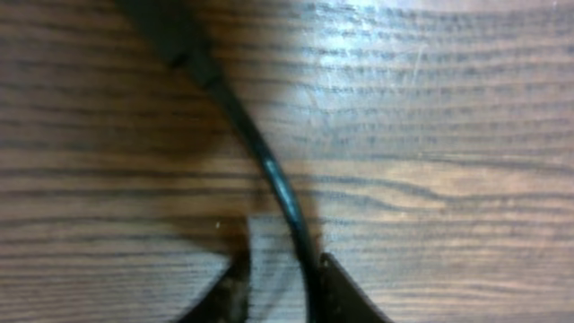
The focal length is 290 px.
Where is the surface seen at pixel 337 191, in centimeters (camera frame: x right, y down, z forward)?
(1.5, 0.9, 9.1)

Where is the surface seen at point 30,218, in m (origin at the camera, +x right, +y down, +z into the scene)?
(-0.073, 0.016, 0.082)

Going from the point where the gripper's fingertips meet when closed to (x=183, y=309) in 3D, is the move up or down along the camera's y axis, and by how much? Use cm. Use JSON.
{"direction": "down", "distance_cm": 1.8}

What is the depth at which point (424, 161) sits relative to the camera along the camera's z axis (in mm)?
90

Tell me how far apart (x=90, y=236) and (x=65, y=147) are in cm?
2.9

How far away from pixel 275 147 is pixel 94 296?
0.079 meters

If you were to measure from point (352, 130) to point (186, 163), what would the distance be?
0.048 m

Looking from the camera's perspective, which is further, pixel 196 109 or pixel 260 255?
pixel 260 255

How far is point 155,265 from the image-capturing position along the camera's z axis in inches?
3.69

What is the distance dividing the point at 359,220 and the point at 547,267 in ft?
0.285

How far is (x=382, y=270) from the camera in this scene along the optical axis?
0.106 m

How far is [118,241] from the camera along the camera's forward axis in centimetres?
8.9

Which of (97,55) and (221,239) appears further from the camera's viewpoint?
(221,239)

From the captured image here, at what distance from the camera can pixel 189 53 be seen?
0.070 meters

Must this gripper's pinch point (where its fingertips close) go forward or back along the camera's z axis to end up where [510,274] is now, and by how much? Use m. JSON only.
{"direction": "forward", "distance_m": 0.020}

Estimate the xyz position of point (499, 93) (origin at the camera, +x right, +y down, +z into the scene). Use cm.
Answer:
(6.2, -2.0, 8.4)

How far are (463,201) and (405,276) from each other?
3.5 cm

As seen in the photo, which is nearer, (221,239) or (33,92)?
(33,92)

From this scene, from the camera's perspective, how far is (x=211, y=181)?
8.4 centimetres

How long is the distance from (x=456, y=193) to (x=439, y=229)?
0.014 metres

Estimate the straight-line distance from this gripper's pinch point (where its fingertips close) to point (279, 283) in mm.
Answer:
12

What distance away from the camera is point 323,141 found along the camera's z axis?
0.083 metres

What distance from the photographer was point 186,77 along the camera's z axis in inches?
2.85

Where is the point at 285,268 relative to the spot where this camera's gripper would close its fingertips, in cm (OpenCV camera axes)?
(0.0, 0.3, 0.5)

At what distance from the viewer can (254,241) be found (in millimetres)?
94
